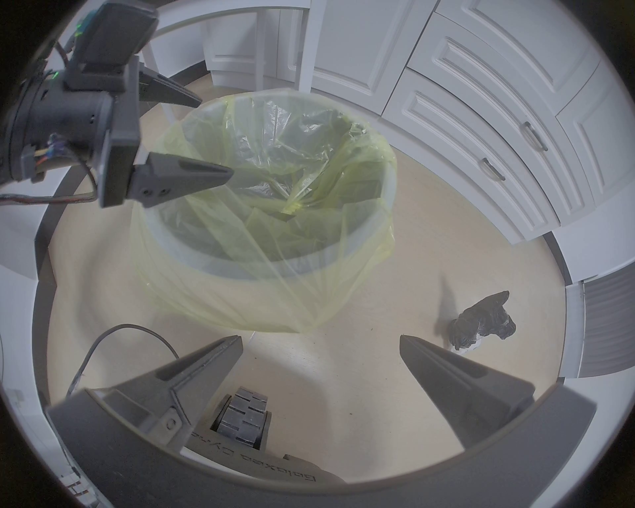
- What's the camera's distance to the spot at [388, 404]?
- 0.284 meters.
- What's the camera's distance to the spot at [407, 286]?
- 0.372 meters.
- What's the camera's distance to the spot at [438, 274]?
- 0.397 meters.
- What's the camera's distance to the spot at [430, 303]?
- 0.368 meters.
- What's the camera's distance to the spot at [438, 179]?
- 0.517 meters.
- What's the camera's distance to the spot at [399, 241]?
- 0.404 meters.
